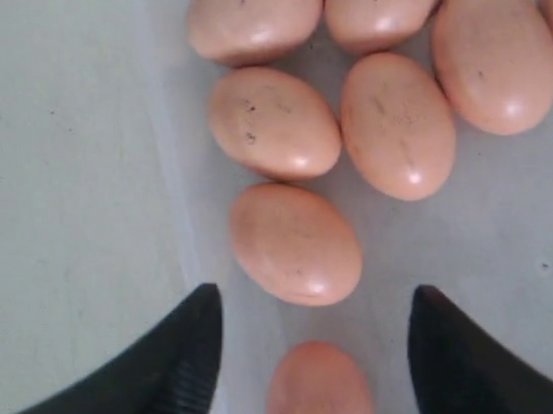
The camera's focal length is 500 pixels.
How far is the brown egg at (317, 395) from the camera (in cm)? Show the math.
Real span ~ 3.9 cm
Opposite edges: (267, 395), (370, 395)
Span in pixels = 370 - 267 = 103 px
Depth = focal length * real span / span in pixels = 500 * 3.9 / 103 = 18.9 cm
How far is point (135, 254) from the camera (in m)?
0.235
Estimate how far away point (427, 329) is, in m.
0.104
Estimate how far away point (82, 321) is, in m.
0.237
